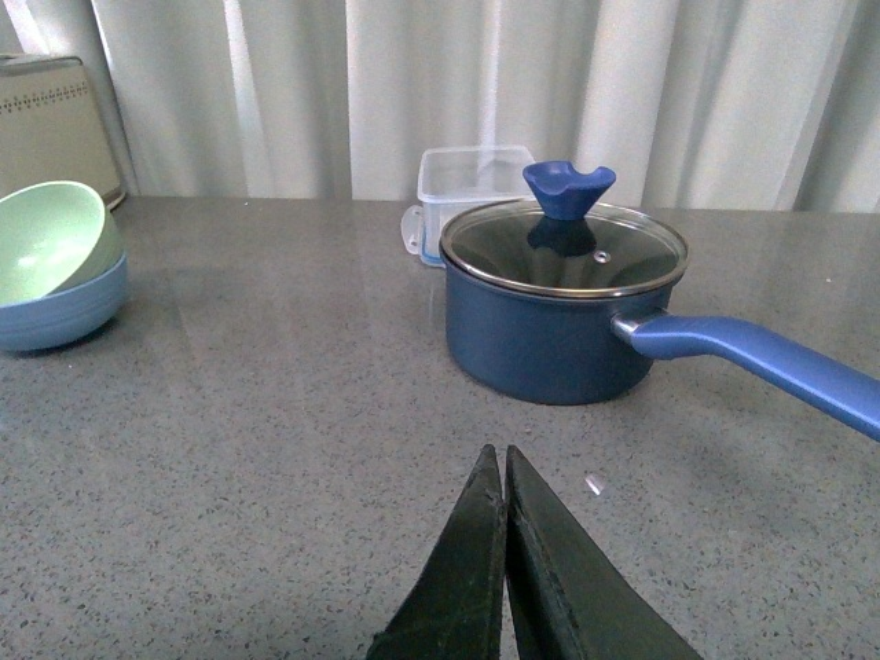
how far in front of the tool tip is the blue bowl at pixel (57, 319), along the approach 10.9 inches
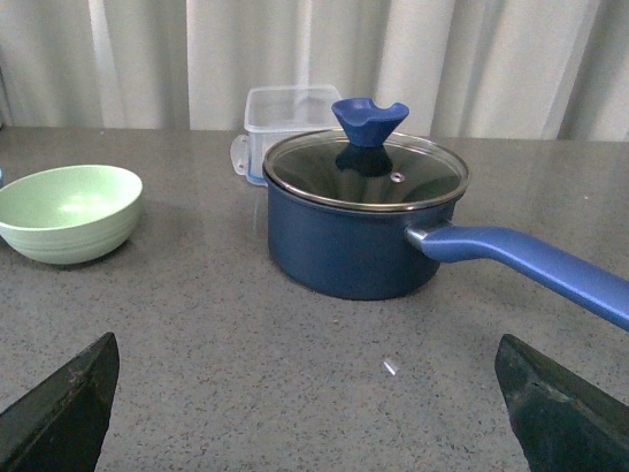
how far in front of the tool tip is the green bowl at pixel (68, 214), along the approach 13.8 inches
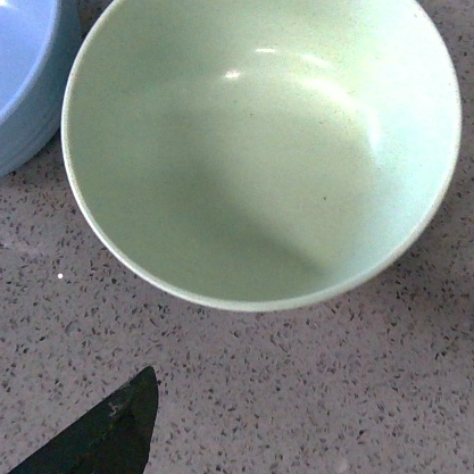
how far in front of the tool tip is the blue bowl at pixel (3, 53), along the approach 6.6 inches
